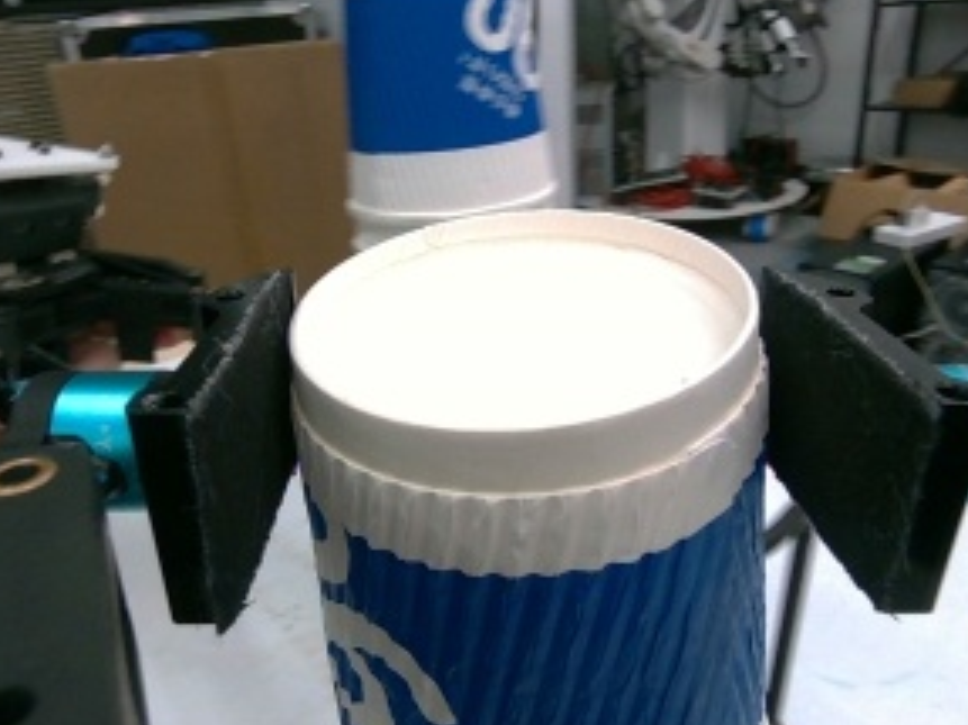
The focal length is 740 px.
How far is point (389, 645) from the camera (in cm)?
8.5
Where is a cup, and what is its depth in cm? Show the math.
Pixel: (524, 349)
Endpoints: (307, 490), (759, 483)
Apparent size = √((759 − 307)² + (490 − 483)²) = 452 px
Actual size ≈ 5.3 cm
Distance from the camera = focal length × actual size / apparent size = 740 × 5.3 / 452 = 8.7 cm
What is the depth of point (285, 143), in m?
2.013
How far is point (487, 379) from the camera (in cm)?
8.1
